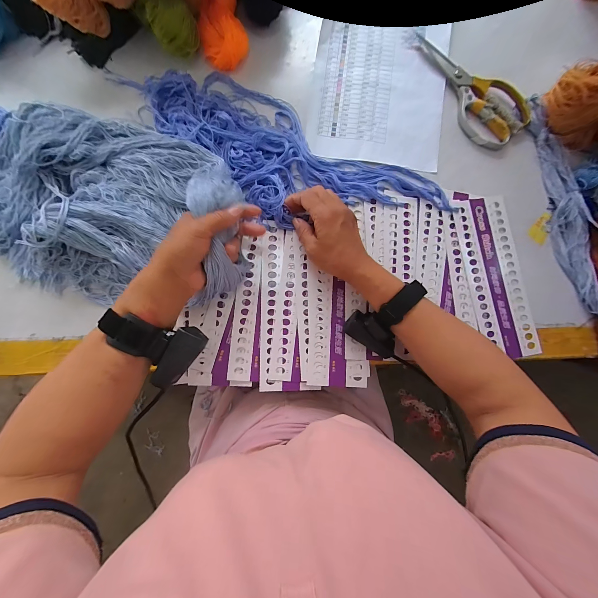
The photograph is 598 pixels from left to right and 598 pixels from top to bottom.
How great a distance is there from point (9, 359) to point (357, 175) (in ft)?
1.845

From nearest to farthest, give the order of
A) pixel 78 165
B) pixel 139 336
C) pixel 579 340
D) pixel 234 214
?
pixel 139 336 < pixel 234 214 < pixel 78 165 < pixel 579 340

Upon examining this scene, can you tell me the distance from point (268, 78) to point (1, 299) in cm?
50.9

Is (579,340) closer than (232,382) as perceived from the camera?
No

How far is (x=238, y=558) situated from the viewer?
152mm

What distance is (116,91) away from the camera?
0.396m

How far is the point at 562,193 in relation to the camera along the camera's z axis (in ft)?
1.315

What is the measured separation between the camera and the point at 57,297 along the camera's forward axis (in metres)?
0.365

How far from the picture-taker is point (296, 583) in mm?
141

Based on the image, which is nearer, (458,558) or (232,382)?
(458,558)

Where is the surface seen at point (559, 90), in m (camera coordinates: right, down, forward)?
(0.377, -0.301, 0.373)

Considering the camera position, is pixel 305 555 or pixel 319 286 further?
pixel 319 286

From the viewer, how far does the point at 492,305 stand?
381 mm

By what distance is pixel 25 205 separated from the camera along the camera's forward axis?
34.3 cm

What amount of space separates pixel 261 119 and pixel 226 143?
7.6 centimetres

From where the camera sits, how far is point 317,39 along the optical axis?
41.7 centimetres

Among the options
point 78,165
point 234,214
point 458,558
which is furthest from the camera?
point 78,165

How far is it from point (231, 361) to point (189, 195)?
0.704 ft

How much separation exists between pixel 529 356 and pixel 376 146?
38.6 cm

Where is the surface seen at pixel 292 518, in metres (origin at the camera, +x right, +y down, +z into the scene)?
(-0.004, 0.149, 0.175)

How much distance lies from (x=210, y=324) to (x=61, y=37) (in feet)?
1.646

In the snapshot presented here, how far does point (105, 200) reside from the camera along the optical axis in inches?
13.11

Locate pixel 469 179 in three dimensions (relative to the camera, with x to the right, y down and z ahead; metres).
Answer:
(0.264, -0.185, 0.400)
